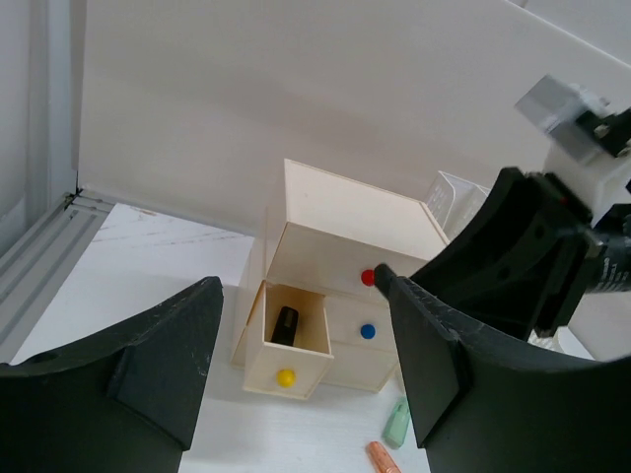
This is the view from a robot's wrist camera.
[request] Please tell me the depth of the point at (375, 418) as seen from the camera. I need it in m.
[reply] The point at (375, 418) sits about 0.531 metres away.
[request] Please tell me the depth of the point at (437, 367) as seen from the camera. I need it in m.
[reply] The point at (437, 367) sits about 0.087 metres away.
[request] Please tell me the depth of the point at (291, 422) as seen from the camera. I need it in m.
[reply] The point at (291, 422) sits about 0.480 metres away.
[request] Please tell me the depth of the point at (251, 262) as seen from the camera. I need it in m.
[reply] The point at (251, 262) sits about 0.557 metres away.
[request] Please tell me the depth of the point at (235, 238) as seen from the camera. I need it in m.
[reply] The point at (235, 238) sits about 0.755 metres away.
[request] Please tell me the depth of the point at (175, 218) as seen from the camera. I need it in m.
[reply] The point at (175, 218) sits about 0.738 metres away.
